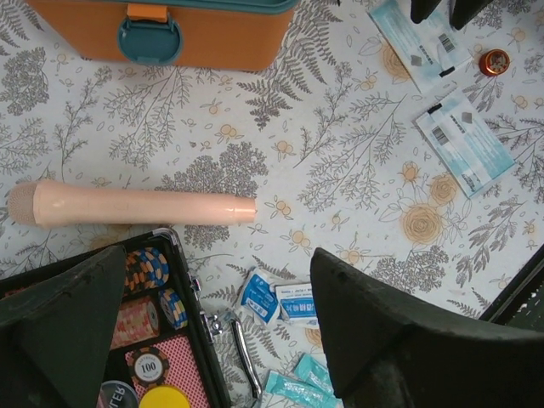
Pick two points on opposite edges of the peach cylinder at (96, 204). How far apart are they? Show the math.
True size ~ 23.4 cm
Edges: (7, 204), (256, 204)
Apparent size = 256 - 7 = 249 px
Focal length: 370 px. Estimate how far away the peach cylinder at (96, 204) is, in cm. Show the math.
Depth = focal length * true size / apparent size = 370 * 23.4 / 249 = 34.8 cm
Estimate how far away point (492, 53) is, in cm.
36.4
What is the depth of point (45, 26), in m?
0.379
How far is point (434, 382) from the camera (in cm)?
6.1
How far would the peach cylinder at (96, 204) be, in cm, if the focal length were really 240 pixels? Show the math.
Depth = focal length * true size / apparent size = 240 * 23.4 / 249 = 22.6 cm
